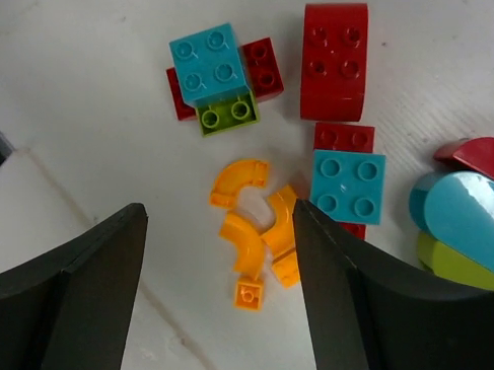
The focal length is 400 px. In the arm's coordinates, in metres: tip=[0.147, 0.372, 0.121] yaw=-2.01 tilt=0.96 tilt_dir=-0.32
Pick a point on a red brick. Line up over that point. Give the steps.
Red brick: pixel (334, 55)
Spot straight below the gripper: (253, 202)
Error right in the image: about 0.047 m
Error up in the image: about 0.074 m
Image right, in the arm's axes = (cos(yaw), sin(yaw)) = (cos(-2.01), sin(-2.01)) = (-0.425, -0.905)
Image up, in the arm's axes = (-sin(yaw), cos(yaw)) = (0.905, -0.425)
Move = error right * image right + error up * image up = 0.047 * (-0.425, -0.905) + 0.074 * (0.905, -0.425) = (0.047, -0.074) m
Goal = tip + move = (0.147, 0.372) + (0.047, -0.074) = (0.194, 0.298) m
Distance to move = sqrt(0.047^2 + (-0.074)^2) = 0.088 m
Lined up already (within 0.02 m)? 0.088 >= 0.02, so no
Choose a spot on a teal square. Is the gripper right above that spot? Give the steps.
Teal square: pixel (348, 185)
Spot straight below the gripper: (253, 202)
Error right in the image: about 0.050 m
Error up in the image: about 0.009 m
Image right, in the arm's axes = (cos(yaw), sin(yaw)) = (cos(-2.01), sin(-2.01)) = (-0.425, -0.905)
Image up, in the arm's axes = (-sin(yaw), cos(yaw)) = (0.905, -0.425)
Move = error right * image right + error up * image up = 0.050 * (-0.425, -0.905) + 0.009 * (0.905, -0.425) = (-0.013, -0.049) m
Goal = tip + move = (0.147, 0.372) + (-0.013, -0.049) = (0.134, 0.323) m
Distance to move = sqrt((-0.013)^2 + (-0.049)^2) = 0.051 m
Lined up (within 0.02 m)? 0.051 >= 0.02, so no
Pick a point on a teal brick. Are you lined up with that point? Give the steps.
Teal brick: pixel (209, 67)
Spot straight below the gripper: (253, 202)
Error right in the image: about -0.012 m
Error up in the image: about 0.066 m
Image right, in the arm's axes = (cos(yaw), sin(yaw)) = (cos(-2.01), sin(-2.01)) = (-0.425, -0.905)
Image up, in the arm's axes = (-sin(yaw), cos(yaw)) = (0.905, -0.425)
Move = error right * image right + error up * image up = -0.012 * (-0.425, -0.905) + 0.066 * (0.905, -0.425) = (0.065, -0.017) m
Goal = tip + move = (0.147, 0.372) + (0.065, -0.017) = (0.212, 0.355) m
Distance to move = sqrt(0.065^2 + (-0.017)^2) = 0.067 m
Lined up (within 0.02 m)? 0.067 >= 0.02, so no
